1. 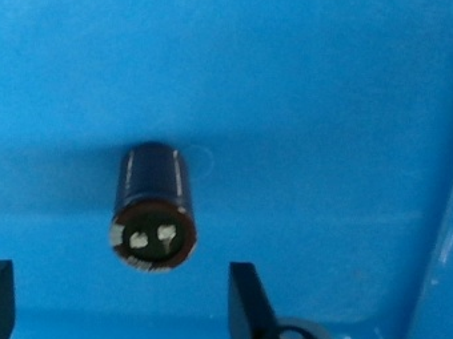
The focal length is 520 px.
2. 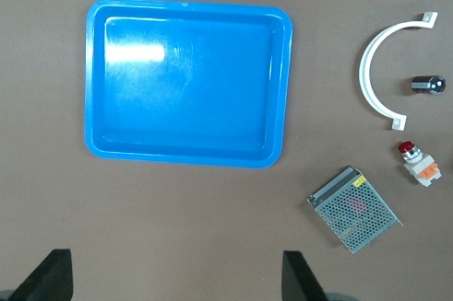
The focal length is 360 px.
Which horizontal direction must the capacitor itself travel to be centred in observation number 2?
left
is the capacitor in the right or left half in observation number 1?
left
